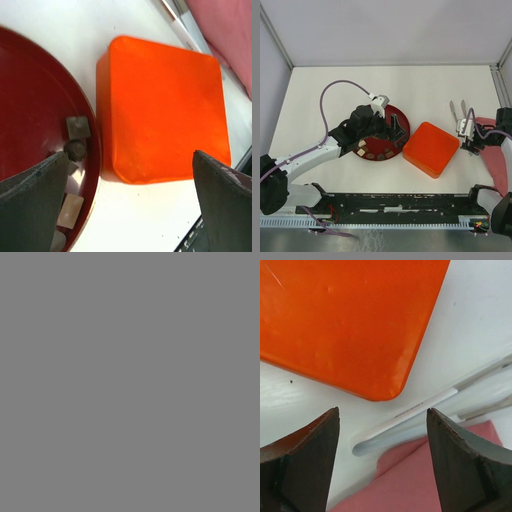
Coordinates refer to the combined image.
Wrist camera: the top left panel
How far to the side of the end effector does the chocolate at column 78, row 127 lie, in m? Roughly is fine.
0.06 metres to the left
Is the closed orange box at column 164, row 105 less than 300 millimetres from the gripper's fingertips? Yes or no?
Yes
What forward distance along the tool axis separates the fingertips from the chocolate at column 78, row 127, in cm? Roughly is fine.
10 centimetres
